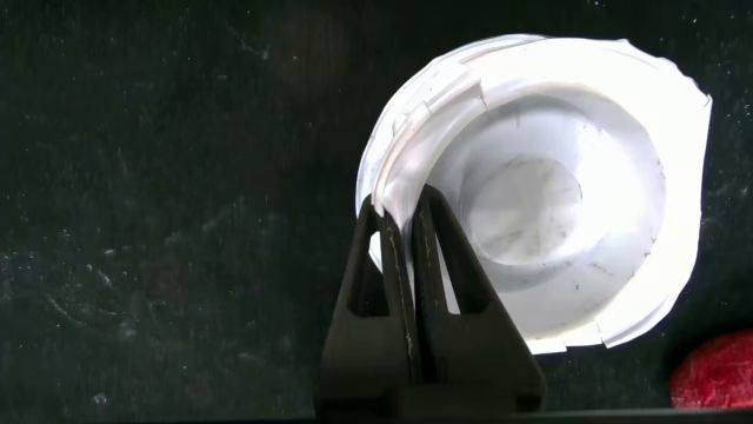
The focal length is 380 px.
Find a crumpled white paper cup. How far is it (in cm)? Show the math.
Location: (553, 201)
Endpoints: (426, 67), (689, 276)
Apparent size = √((689 − 426)² + (276 − 67)²) = 336 px
Real size ≈ 10.6 cm
Distance = focal length × real size ÷ apparent size = 380 × 10.6 ÷ 336 = 12.0 cm
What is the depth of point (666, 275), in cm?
12.0
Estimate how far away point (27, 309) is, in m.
0.139
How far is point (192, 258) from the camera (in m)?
0.135
